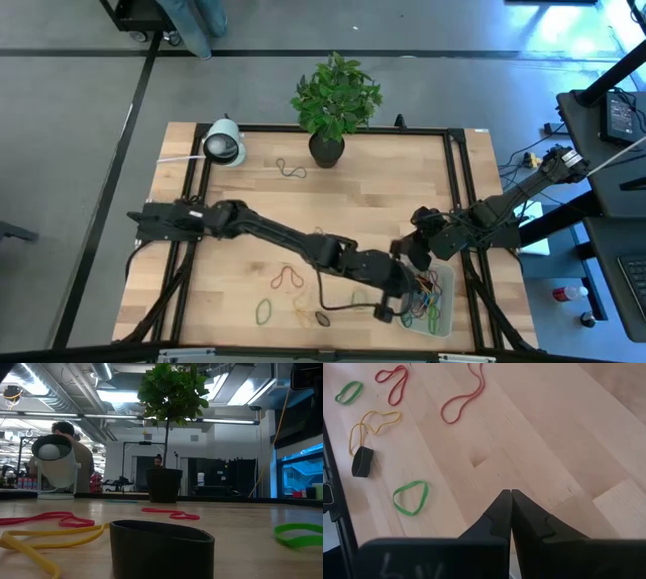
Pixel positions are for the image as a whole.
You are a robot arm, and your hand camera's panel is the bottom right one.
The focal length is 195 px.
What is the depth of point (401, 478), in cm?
30.8
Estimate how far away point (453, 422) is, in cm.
29.6
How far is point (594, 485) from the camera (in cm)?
21.3
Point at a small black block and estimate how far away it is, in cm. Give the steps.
Position in the image: (361, 462)
Edges: (359, 476), (365, 447)
Size in pixels = sqrt((365 - 359)**2 + (476 - 447)**2) = 30 px
Real size ~ 5.0 cm
Depth = focal length * real size / size in pixels = 195 * 5.0 / 30 = 32.5 cm
